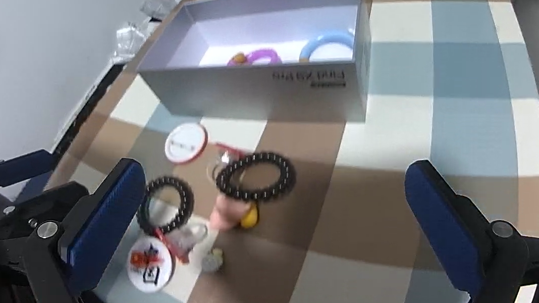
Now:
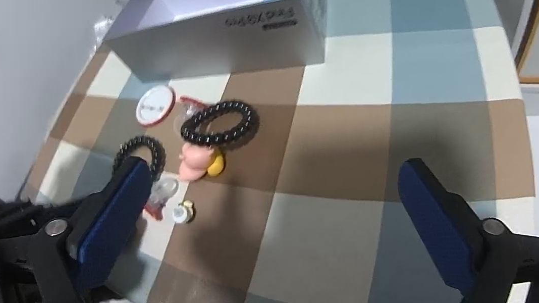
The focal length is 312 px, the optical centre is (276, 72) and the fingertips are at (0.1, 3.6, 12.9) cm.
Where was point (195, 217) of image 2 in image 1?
[224, 266]
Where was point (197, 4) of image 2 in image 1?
[236, 40]
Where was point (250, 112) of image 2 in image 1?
[287, 168]
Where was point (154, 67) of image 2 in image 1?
[186, 102]
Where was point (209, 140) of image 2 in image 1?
[247, 196]
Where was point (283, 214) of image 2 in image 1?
[315, 273]
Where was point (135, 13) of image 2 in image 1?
[170, 42]
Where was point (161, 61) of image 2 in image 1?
[194, 97]
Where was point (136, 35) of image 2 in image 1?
[172, 71]
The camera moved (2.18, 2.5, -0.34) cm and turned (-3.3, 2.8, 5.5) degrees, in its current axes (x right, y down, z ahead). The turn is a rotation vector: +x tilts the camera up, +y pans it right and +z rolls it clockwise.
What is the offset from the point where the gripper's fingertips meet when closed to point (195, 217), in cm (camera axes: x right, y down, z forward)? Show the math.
Match in image 1: (224, 266)
Lens distortion: too large to triangulate
Depth ~ 18.1 cm
Right of the camera ~ -5.3 cm
Down from the camera ~ 9.4 cm
Offset = (right, down, depth) - fingertips = (-5.3, 9.4, 18.1) - (0.1, 3.6, 12.9) = (-5.4, 5.8, 5.2) cm
Would the fingertips close on that exact spot? no
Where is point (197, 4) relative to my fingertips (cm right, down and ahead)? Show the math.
Match in image 1: (236, 40)
Lens distortion: too large to triangulate
Depth ~ 32.4 cm
Right of the camera ~ -8.6 cm
Down from the camera ~ -7.3 cm
Offset = (right, down, depth) - fingertips = (-8.6, -7.3, 32.4) - (0.1, 3.6, 12.9) = (-8.7, -10.9, 19.5) cm
Would the fingertips close on that exact spot? no
